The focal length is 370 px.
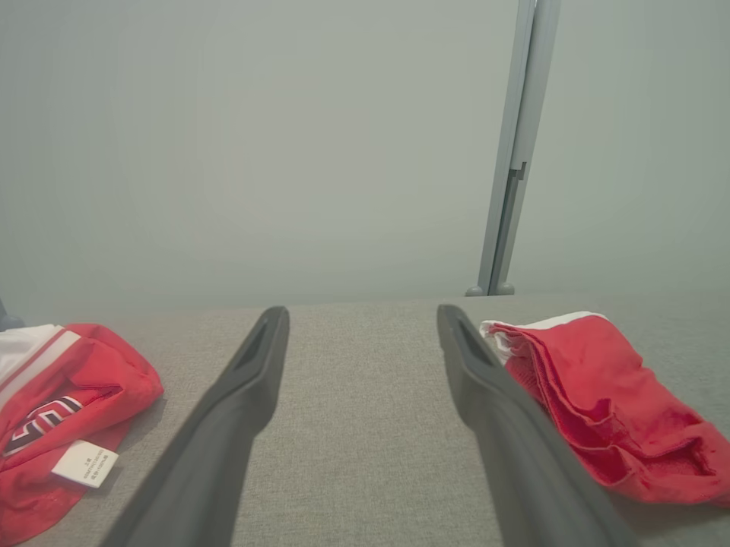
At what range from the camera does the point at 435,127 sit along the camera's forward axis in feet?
2.20

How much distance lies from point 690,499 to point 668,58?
2.592ft

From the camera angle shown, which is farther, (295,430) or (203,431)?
(295,430)

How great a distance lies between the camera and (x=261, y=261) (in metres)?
0.73

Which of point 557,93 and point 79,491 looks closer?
point 79,491

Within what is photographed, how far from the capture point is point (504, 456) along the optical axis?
0.209ft

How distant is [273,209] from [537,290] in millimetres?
604

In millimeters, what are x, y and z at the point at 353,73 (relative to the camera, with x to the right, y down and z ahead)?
(-18, -328, 622)

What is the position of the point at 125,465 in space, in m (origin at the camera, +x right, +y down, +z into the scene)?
(-0.174, 0.139, 0.261)

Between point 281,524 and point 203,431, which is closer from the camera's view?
point 203,431

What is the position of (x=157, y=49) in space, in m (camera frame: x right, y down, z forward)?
(-0.316, -0.342, 0.574)

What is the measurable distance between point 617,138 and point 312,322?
0.69 metres

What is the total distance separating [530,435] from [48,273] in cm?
88.5

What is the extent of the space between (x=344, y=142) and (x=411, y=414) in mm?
506

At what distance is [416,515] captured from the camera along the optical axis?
22.5cm

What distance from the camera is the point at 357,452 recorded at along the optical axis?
10.48 inches

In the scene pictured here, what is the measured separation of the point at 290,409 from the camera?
0.31 metres

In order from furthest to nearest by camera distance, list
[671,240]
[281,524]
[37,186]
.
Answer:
1. [671,240]
2. [37,186]
3. [281,524]

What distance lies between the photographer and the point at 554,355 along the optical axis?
25.5 centimetres

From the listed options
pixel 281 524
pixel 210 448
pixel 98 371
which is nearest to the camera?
pixel 210 448

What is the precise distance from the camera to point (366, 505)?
0.757 feet

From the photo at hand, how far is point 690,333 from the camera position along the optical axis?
1.340 ft

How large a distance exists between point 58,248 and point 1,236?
3.78 inches
